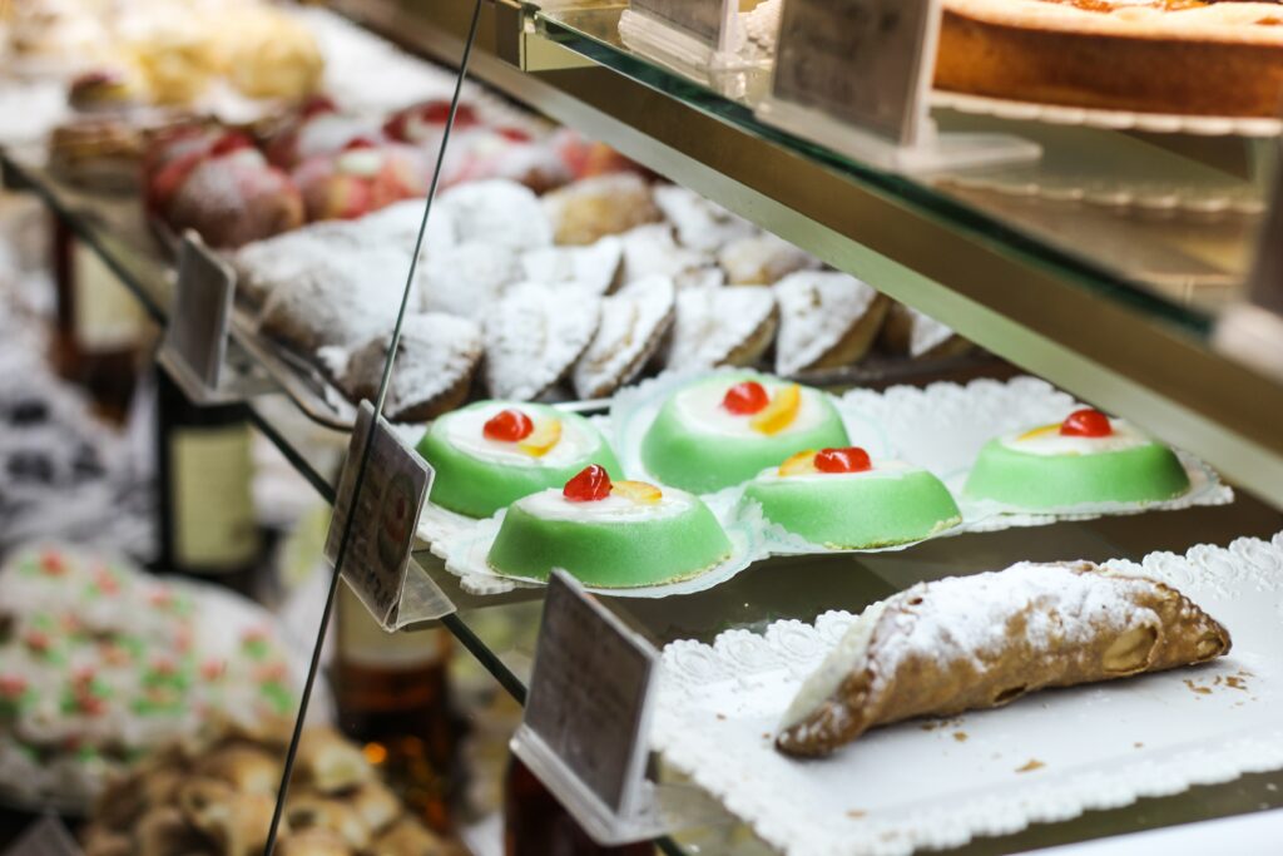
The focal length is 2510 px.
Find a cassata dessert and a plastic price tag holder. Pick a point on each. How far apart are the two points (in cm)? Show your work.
Cassata dessert: pixel (608, 534), depth ≈ 84.6 cm
Plastic price tag holder: pixel (599, 725), depth ≈ 70.3 cm
Offset in the image plane ≈ 4.7 cm
Depth offset = 84.6 − 70.3 = 14.3 cm
Straight-line distance = √(offset in the image plane² + depth offset²) = √(4.7² + 14.3²) = 15.1 cm
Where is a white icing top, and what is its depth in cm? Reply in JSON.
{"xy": [605, 506], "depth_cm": 85.8}
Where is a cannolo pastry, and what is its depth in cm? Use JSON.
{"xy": [995, 647], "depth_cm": 75.9}
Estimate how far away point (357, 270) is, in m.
1.091
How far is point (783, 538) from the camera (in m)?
0.880
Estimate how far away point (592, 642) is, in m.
0.704
